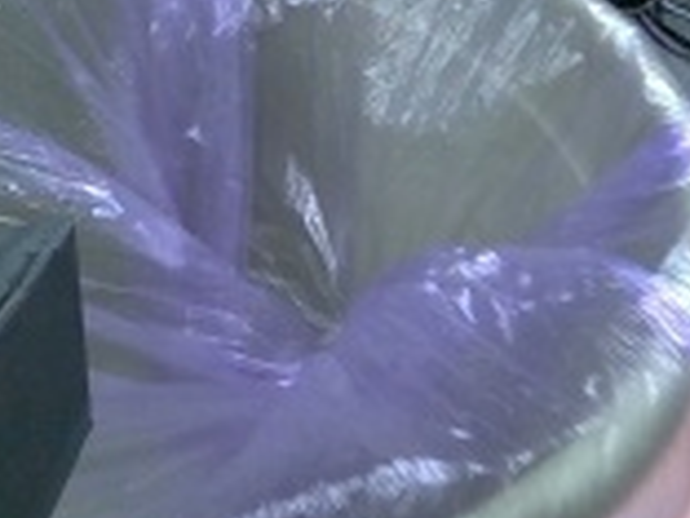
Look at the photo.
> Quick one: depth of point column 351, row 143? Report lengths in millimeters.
265 millimeters
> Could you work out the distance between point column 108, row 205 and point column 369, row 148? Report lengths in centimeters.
7.2 centimeters
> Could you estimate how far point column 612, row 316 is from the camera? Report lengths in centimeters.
14.8 centimeters
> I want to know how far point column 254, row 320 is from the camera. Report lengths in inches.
10.1 inches
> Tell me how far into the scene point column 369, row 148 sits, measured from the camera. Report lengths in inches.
10.4 inches
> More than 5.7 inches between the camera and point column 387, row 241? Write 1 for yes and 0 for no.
1
